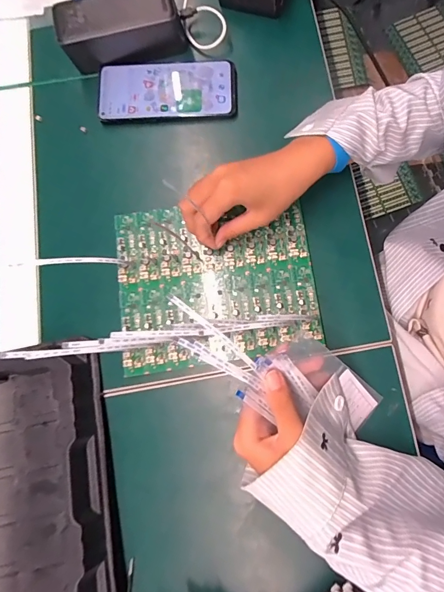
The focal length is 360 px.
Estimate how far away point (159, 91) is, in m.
0.415
